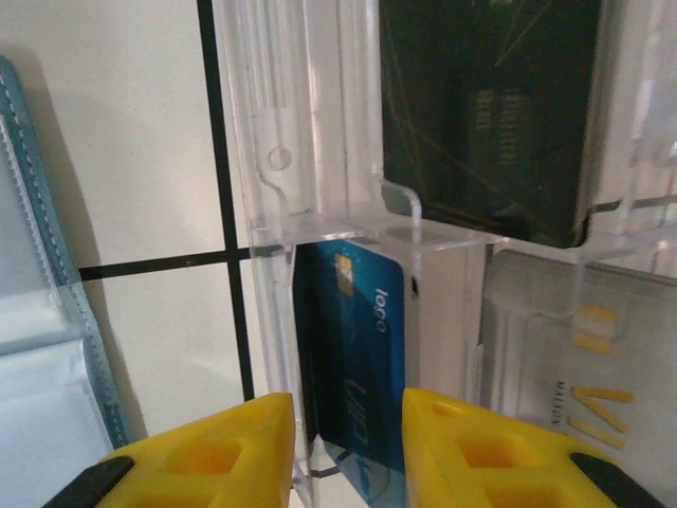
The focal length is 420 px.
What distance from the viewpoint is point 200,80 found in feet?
0.377

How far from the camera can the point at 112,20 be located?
4.12 inches

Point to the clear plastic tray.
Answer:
(264, 200)

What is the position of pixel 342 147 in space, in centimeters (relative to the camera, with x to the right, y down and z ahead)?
(0.1, -3.5, 13.3)

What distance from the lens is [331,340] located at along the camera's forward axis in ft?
0.417

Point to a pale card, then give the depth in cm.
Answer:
(592,402), 9.6 cm

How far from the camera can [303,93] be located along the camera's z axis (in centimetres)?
12.4

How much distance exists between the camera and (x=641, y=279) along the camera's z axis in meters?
0.083

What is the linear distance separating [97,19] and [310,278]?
0.088 meters

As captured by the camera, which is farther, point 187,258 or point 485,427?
point 187,258

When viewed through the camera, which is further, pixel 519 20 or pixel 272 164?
pixel 272 164

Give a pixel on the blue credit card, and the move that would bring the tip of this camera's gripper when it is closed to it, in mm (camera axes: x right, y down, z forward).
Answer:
(351, 349), offset (2, -9, 24)

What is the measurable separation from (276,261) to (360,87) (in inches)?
2.39

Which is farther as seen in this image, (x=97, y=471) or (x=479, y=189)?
(x=479, y=189)

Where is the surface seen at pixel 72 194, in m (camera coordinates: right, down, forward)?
(-0.072, -0.017, 0.112)

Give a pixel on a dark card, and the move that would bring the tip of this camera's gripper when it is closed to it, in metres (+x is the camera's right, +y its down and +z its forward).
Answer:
(488, 106), offset (0.027, -0.064, -0.012)

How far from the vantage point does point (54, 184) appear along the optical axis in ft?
0.361

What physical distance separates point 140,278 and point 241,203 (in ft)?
0.124

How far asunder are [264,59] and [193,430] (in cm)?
9.8

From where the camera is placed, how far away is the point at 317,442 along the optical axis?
16.4 cm

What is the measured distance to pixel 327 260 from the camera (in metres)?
0.119
